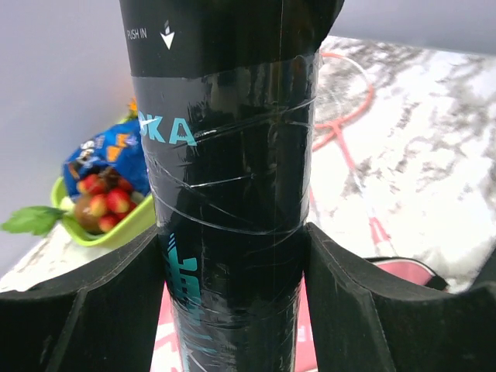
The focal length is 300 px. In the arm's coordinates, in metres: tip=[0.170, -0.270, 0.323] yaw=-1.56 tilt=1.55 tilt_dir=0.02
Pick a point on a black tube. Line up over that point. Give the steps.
Black tube: pixel (225, 69)
Spot straight below the gripper: (237, 227)
Offset right in the picture ≈ 0.027 m, after correcting for the viewing angle (in raw pixels, the point is left of the landing spot)
Offset up in the picture ≈ 0.001 m
Picture right, in the arm's axes = (cos(yaw), sin(yaw)) = (cos(-1.56), sin(-1.56)) = (0.011, -1.000)
Picture up, in the arm's axes = (-sin(yaw), cos(yaw)) = (1.000, 0.011)
Move = offset right * picture right + offset up * picture up = 0.027 * (0.011, -1.000) + 0.001 * (1.000, 0.011) = (0.001, -0.027) m
New position = tip + move = (0.170, -0.270) + (0.001, -0.027) = (0.171, -0.297) m
Length of the move = sqrt(0.001^2 + (-0.027)^2) = 0.027 m
Lined up already (within 0.02 m)? 0.027 >= 0.02, so no
